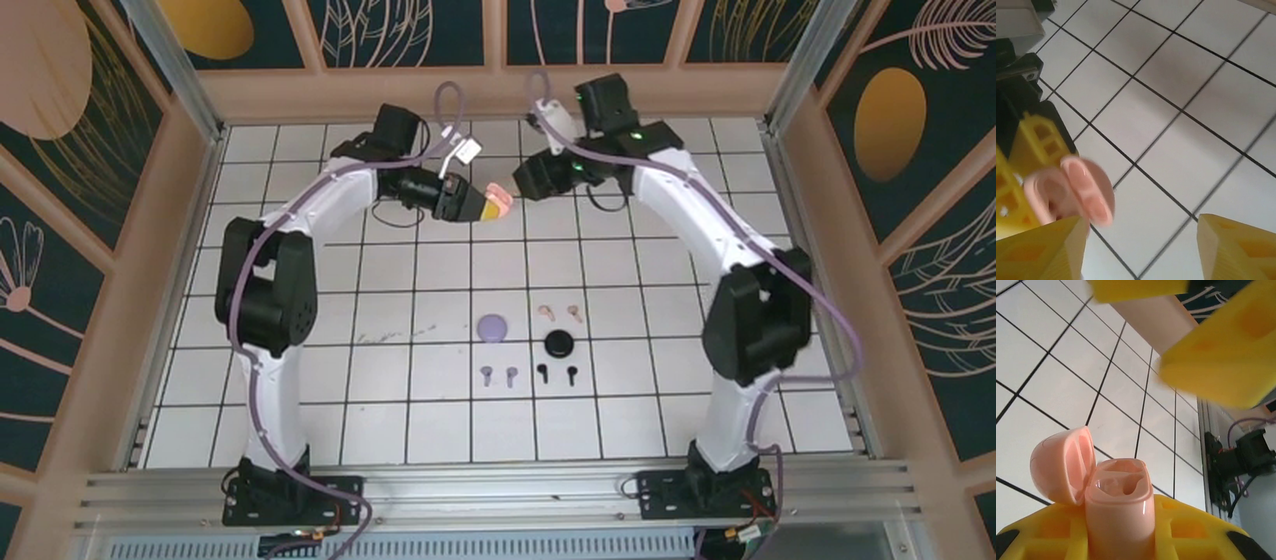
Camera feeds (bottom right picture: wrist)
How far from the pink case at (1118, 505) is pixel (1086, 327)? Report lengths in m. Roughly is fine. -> ~0.44m
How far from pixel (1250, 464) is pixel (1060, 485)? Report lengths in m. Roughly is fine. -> ~0.50m
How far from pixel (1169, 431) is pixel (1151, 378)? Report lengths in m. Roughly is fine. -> ~0.13m
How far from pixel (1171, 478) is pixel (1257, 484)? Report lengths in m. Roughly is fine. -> ~0.45m
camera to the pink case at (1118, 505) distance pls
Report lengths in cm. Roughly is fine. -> ~6cm
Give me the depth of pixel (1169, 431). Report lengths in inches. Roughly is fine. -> ~19in
